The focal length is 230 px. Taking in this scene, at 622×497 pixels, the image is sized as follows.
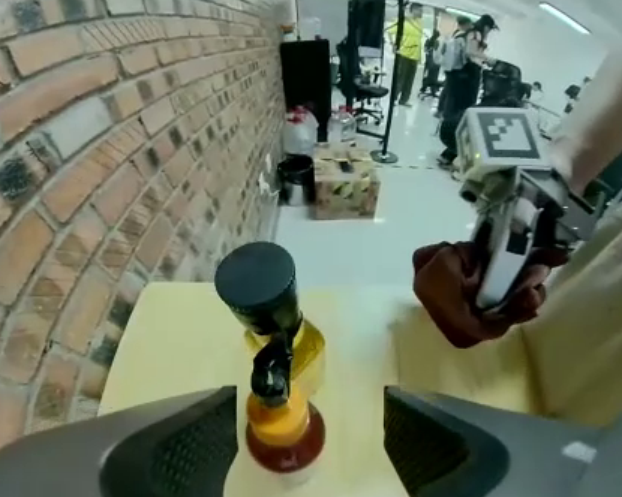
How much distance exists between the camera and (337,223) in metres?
1.54

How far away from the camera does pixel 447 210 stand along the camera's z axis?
5.431 ft

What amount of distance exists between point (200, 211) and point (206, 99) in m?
0.34

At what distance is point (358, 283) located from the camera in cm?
121.0

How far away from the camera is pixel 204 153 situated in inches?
23.25

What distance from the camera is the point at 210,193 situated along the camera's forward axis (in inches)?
24.83

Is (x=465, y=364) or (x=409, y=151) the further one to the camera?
(x=409, y=151)

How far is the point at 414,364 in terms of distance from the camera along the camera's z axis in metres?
0.24

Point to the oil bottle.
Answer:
[275, 355]

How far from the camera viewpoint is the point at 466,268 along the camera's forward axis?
186 millimetres

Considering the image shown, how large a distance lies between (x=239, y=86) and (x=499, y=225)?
1.03 metres

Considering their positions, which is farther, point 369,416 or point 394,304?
point 394,304

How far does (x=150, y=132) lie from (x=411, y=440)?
1.813ft

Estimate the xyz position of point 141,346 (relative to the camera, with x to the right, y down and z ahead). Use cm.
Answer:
(-25.2, 13.8, 26.6)

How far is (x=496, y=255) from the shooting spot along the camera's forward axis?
0.16m

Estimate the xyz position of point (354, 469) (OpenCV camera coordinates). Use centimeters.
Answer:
(4.7, 22.6, 16.5)

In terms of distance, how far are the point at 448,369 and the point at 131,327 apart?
0.47 m

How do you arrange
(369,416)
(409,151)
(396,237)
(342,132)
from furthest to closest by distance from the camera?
(409,151) → (342,132) → (396,237) → (369,416)
